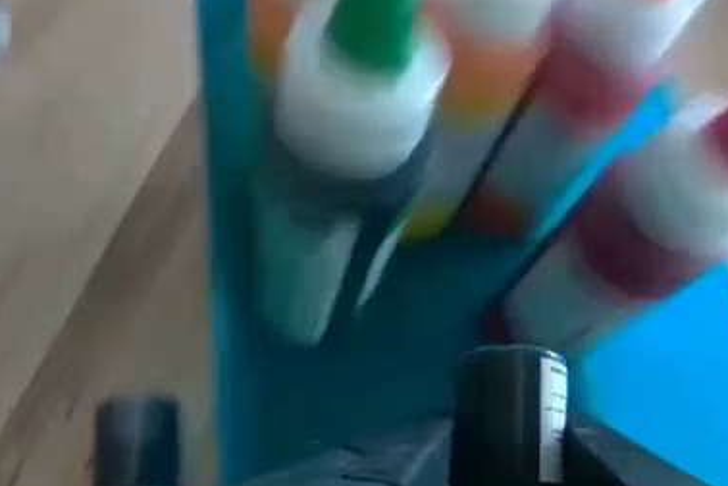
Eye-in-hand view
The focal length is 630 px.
Relative to the camera, the dark bottle @ (509, 454) sits at a depth of four inches.
